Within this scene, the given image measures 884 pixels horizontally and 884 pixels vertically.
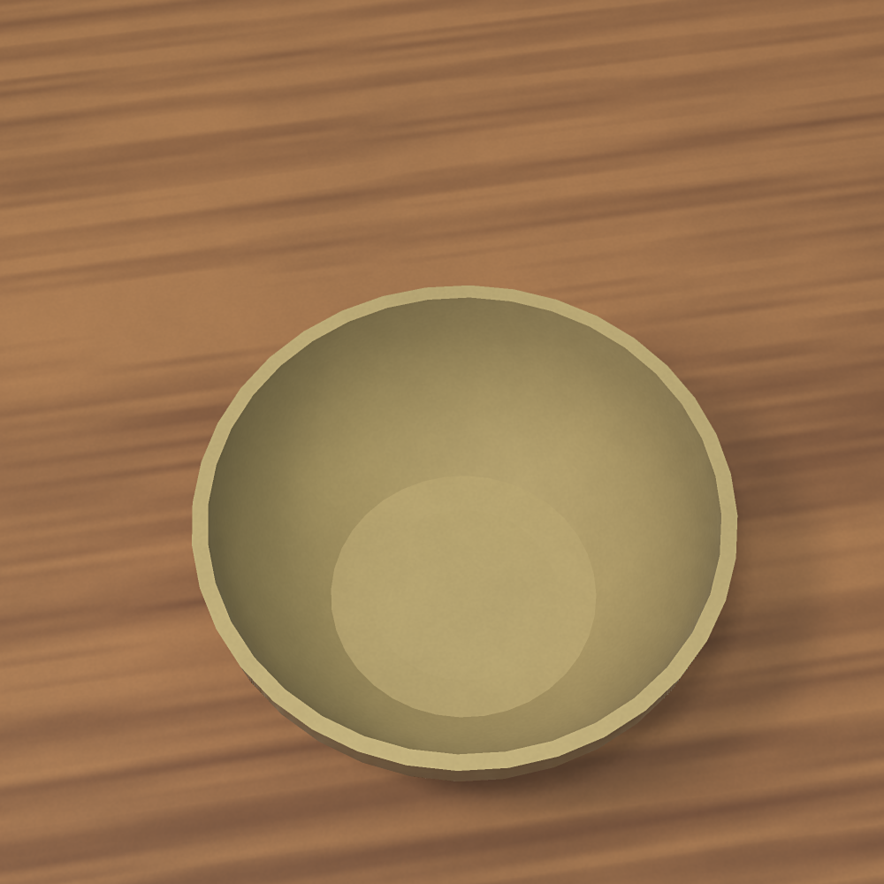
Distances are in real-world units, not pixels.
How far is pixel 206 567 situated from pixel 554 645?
0.076 metres

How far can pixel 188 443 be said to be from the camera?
38.5 cm

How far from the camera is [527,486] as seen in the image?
1.223 ft

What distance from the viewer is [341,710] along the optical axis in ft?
1.108

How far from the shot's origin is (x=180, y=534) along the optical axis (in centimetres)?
37.3

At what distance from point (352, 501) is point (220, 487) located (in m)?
0.039

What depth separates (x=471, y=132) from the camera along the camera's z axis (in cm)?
42.8

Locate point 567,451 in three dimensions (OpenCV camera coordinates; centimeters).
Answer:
(2.6, 0.2, 36.9)

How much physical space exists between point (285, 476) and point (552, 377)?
5.9cm

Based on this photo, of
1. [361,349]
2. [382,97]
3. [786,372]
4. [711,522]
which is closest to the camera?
[711,522]

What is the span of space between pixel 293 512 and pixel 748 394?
106 millimetres

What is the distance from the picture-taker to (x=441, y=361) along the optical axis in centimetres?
36.6

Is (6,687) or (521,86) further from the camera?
(521,86)

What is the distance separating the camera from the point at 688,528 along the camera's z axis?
13.60 inches

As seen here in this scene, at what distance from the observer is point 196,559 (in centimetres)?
32.5

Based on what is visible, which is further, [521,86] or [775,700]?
[521,86]

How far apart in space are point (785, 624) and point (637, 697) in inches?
2.50

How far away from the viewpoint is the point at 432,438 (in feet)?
1.224

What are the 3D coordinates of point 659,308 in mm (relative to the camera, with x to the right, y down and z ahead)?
(50, -31, 401)

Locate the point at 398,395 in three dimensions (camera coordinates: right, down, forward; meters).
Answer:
(-0.009, -0.010, 0.368)

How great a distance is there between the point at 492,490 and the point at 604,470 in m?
0.025

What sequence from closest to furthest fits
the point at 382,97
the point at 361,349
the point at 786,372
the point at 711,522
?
the point at 711,522 → the point at 361,349 → the point at 786,372 → the point at 382,97
